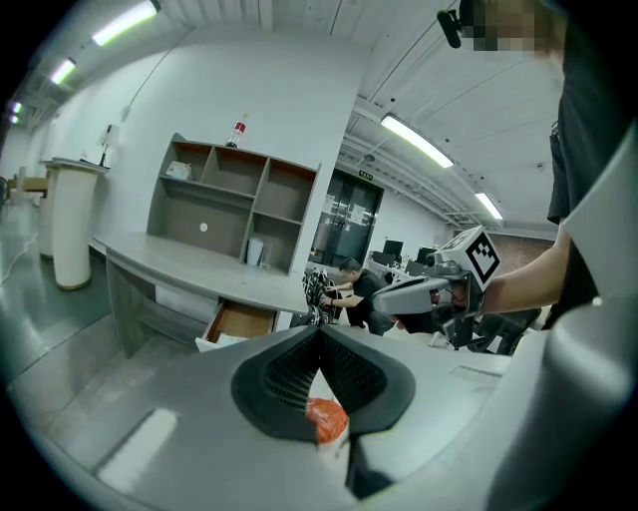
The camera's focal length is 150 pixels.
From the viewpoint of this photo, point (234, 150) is 62.3 cm away.
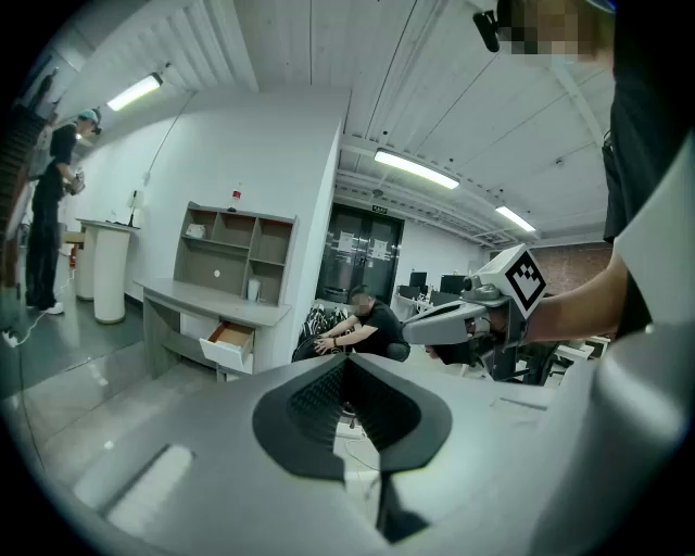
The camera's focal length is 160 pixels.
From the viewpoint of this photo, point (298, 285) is 114.0 cm away.
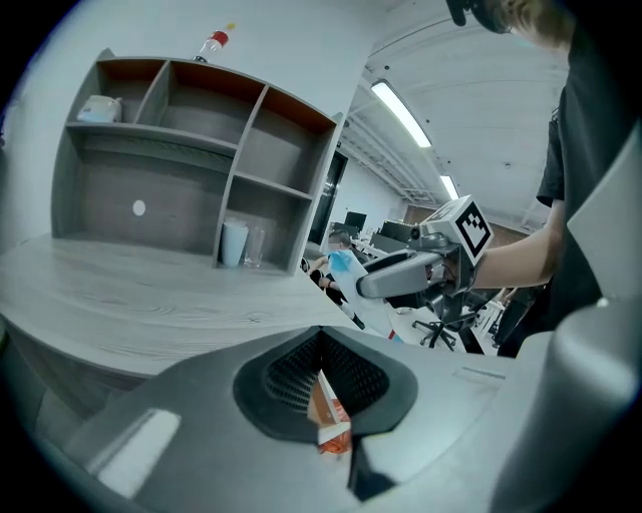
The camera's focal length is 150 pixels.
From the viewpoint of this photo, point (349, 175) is 368.1 cm away.
